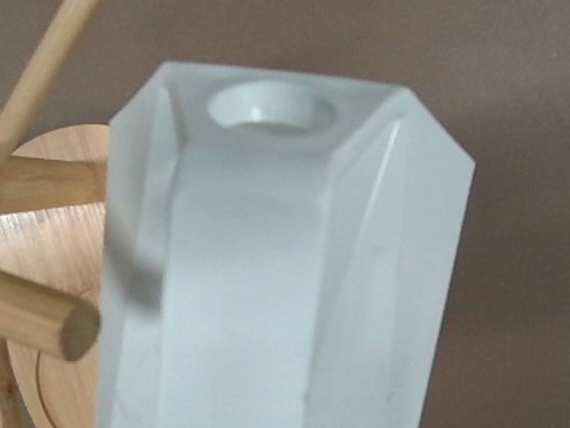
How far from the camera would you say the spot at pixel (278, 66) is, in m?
The spot at pixel (278, 66) sits about 0.369 meters away.
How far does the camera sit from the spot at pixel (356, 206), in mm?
Looks like 111 millimeters.
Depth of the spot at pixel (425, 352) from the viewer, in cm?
Around 13.7 centimeters.
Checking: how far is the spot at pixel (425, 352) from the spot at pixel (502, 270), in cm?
roughly 26.3 centimeters
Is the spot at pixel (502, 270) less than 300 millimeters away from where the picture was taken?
No.
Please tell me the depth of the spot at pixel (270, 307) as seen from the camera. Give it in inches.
Around 4.2 inches.
